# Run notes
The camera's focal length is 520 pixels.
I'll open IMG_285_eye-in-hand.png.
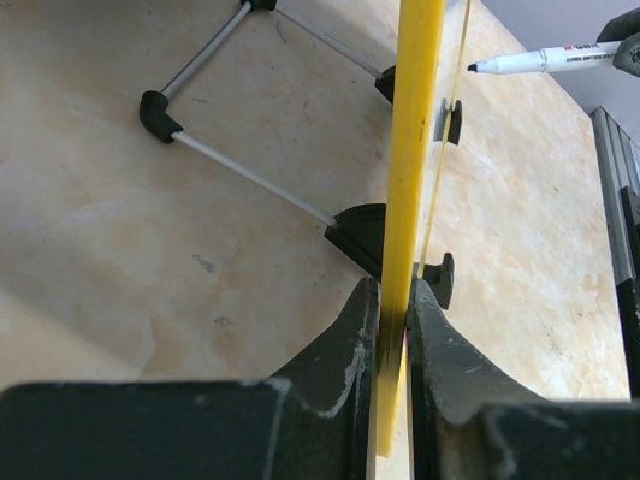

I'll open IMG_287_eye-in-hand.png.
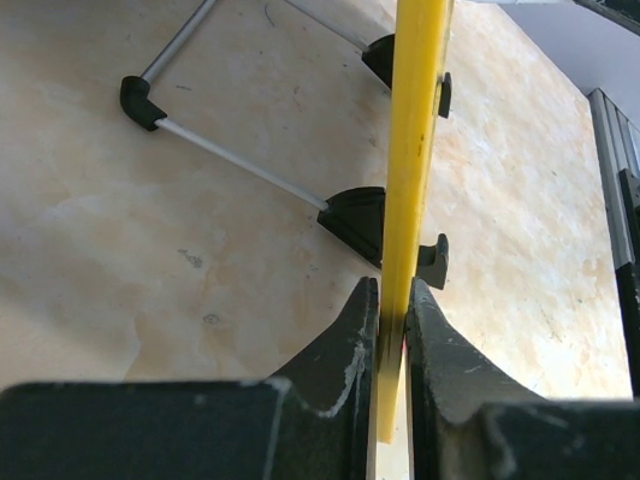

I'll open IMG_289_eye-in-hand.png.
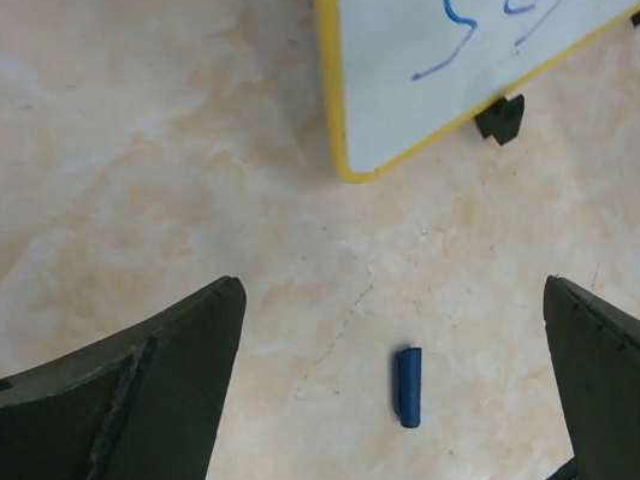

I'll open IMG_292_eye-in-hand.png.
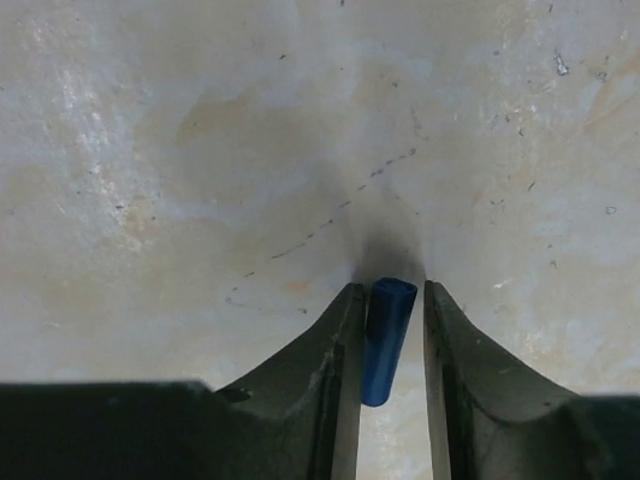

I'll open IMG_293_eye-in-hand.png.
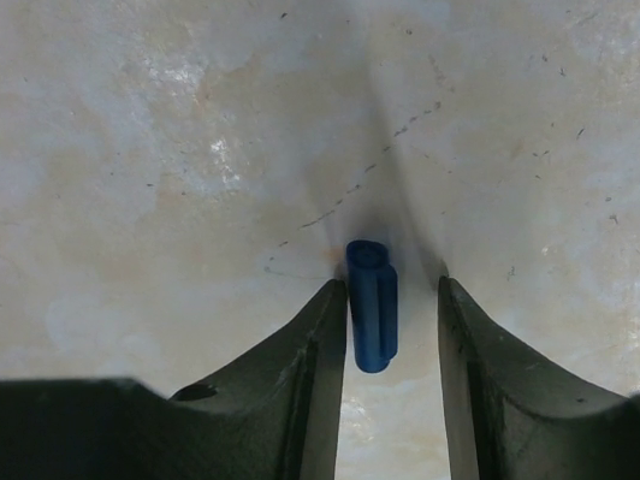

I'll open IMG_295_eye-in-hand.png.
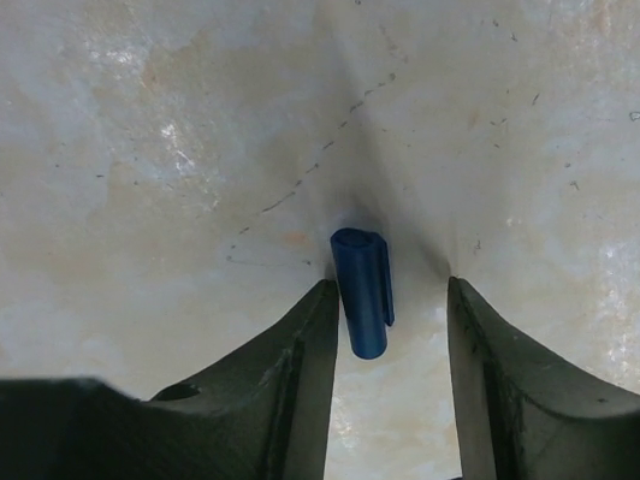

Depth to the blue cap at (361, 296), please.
0.144 m.
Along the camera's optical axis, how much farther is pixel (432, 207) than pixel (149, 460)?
0.098 m.
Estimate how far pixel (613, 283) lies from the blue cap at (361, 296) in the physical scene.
0.078 m.
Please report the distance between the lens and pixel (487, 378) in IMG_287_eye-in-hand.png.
0.089 m.
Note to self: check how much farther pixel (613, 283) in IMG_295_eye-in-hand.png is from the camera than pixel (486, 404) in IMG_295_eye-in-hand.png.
0.071 m.
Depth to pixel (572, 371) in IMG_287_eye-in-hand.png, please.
0.328 m.
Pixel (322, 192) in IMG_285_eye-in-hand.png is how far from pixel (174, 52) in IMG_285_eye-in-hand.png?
0.102 m.
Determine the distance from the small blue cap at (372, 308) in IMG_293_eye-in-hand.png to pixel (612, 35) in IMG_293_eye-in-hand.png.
0.090 m.
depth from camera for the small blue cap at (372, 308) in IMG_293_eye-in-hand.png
0.145 m.
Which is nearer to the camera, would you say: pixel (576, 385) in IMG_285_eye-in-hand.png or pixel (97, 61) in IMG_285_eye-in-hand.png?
Pixel (97, 61) in IMG_285_eye-in-hand.png.
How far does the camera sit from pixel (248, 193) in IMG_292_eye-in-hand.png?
0.139 m.
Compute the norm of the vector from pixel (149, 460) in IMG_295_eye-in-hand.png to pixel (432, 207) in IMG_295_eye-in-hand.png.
0.109 m.
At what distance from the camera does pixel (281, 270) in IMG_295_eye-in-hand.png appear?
0.152 m.
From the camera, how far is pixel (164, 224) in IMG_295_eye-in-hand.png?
0.145 m.
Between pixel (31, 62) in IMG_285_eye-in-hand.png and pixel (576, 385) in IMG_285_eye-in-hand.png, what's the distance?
0.351 m.
